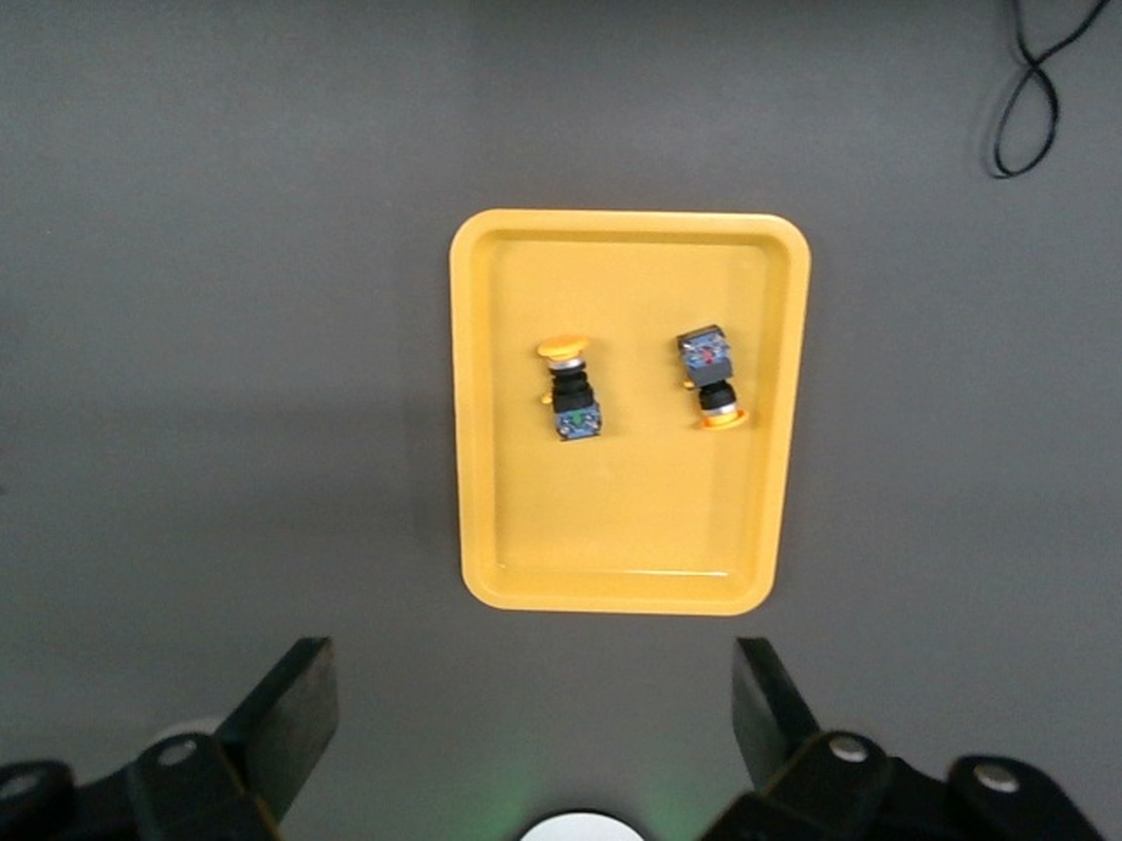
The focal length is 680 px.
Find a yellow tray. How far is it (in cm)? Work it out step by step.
Location: (632, 526)
Endpoints: (622, 613), (631, 212)
Size in pixels = √((631 − 622)² + (613 − 212)²) = 401 px
Physical size ≈ 33.8 cm
Distance = focal length × physical size / size in pixels = 680 × 33.8 / 401 = 57.3 cm
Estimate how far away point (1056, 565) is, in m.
0.594
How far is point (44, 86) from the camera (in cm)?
50.7
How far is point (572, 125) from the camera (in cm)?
50.2
